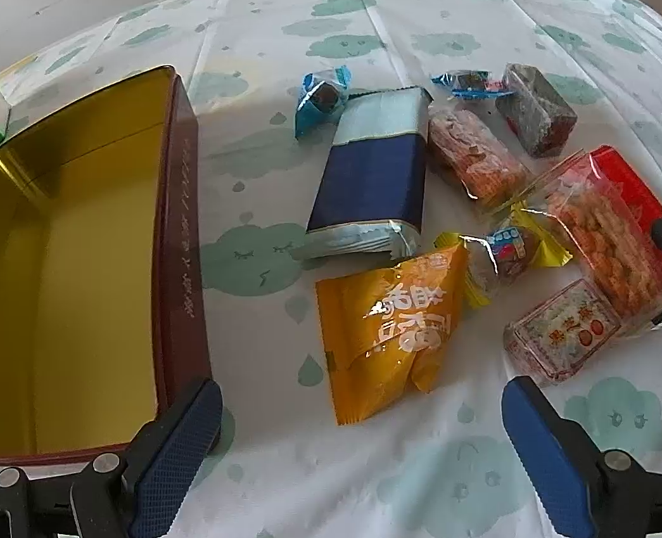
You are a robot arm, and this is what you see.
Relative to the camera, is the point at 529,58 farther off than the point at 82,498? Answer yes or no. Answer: yes
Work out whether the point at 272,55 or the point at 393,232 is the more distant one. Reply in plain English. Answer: In this photo, of the point at 272,55 and the point at 393,232, the more distant one is the point at 272,55.
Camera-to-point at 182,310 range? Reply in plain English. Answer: The estimated depth of the point at 182,310 from the camera is 15.6 centimetres.
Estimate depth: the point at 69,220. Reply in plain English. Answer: The camera is separated from the point at 69,220 by 23.3 centimetres.
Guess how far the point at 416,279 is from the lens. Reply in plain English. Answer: The point at 416,279 sits 15.3 centimetres from the camera.
